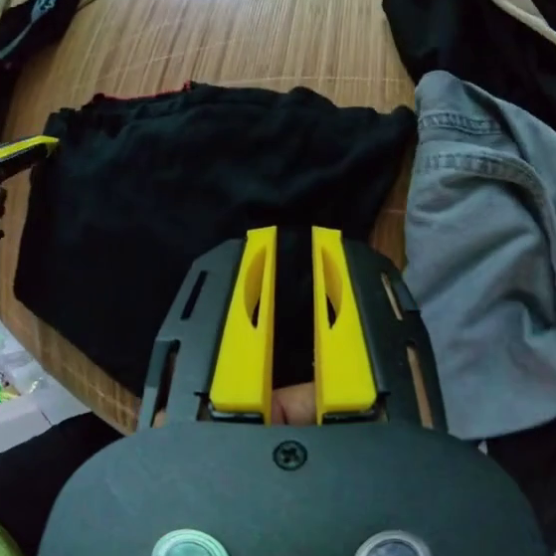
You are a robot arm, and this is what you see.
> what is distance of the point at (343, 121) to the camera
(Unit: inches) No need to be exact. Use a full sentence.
The point at (343, 121) has a depth from the camera of 7 inches.
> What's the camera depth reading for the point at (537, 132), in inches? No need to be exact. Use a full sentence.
From where the picture was taken, the point at (537, 132) is about 4 inches away.
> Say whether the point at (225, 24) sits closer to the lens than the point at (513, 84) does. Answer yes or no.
No
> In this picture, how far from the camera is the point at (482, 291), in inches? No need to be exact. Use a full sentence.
The camera is separated from the point at (482, 291) by 5 inches.
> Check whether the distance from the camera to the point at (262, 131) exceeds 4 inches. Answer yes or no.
Yes
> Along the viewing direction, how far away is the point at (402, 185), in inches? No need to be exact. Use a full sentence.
From where the picture was taken, the point at (402, 185) is about 7 inches away.
